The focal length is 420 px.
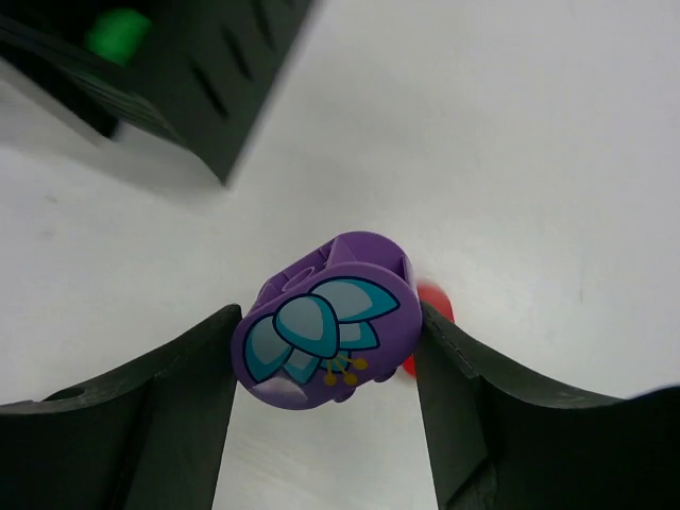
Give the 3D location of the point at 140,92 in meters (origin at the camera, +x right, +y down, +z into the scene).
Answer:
(-0.092, -0.075, 0.190)

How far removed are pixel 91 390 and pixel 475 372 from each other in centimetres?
7.3

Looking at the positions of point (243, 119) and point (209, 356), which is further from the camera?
point (243, 119)

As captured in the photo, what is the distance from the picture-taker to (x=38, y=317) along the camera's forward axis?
1.000 feet

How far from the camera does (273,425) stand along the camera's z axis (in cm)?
28.8

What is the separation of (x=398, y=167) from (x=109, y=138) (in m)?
0.226

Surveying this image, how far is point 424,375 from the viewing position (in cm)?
12.5

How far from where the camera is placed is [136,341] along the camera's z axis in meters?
0.300

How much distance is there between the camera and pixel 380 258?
5.78 inches

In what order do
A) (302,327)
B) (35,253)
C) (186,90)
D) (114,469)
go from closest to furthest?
(114,469), (302,327), (186,90), (35,253)

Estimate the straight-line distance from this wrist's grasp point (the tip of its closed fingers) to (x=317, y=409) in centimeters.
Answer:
16.5

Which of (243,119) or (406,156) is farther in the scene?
(406,156)

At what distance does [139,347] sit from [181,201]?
0.365ft

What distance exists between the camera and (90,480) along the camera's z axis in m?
0.061

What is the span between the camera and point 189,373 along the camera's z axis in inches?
3.76

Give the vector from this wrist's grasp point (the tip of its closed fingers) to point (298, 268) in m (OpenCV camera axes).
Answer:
(-0.011, -0.016, 0.002)

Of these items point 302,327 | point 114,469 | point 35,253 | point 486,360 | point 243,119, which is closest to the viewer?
point 114,469

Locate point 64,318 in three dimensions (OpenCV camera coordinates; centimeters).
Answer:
(-20.3, 4.4, 30.4)

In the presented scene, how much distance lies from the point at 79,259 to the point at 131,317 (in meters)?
0.061

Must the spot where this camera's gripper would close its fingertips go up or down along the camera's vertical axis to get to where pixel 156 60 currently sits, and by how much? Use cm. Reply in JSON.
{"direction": "up", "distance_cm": 11.1}

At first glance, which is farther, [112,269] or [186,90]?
[112,269]

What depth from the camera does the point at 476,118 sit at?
321 mm

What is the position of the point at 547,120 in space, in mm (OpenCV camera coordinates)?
(158, -105, 320)

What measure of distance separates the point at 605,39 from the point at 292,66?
249 millimetres

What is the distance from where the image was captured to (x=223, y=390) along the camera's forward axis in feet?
0.400

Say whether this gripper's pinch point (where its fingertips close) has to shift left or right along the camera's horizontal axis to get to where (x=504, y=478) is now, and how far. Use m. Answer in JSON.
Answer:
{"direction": "right", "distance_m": 0.031}

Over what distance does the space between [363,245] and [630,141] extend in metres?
0.283
